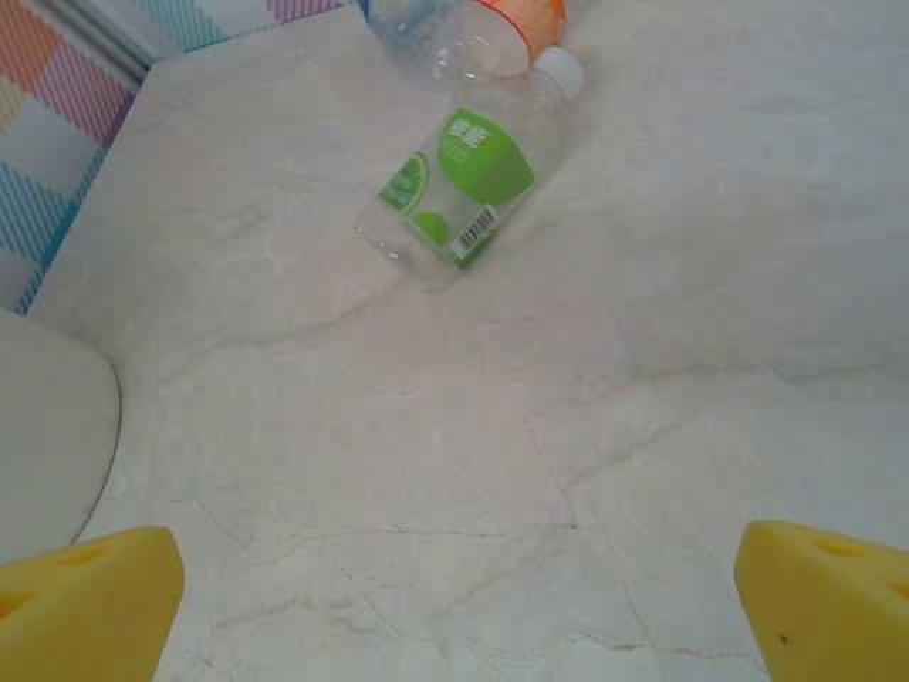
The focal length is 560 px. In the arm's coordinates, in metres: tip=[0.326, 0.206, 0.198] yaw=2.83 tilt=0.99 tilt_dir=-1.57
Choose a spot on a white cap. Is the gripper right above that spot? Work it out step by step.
White cap: pixel (557, 63)
Going straight down, the gripper lands at: (636, 591)
Offset right in the image: about 0.004 m
Offset up in the image: about 0.280 m
Image right, in the arm's axes = (cos(yaw), sin(yaw)) = (cos(2.83), sin(2.83)) = (-0.952, 0.307)
Image up, in the arm's axes = (-sin(yaw), cos(yaw)) = (-0.307, -0.952)
Move = offset right * image right + offset up * image up = 0.004 * (-0.952, 0.307) + 0.280 * (-0.307, -0.952) = (-0.090, -0.265) m
Goal = tip + move = (0.326, 0.206) + (-0.090, -0.265) = (0.236, -0.059) m
Distance to move = sqrt((-0.090)^2 + (-0.265)^2) = 0.280 m
Lined up (within 0.02 m)? 0.280 >= 0.02, so no
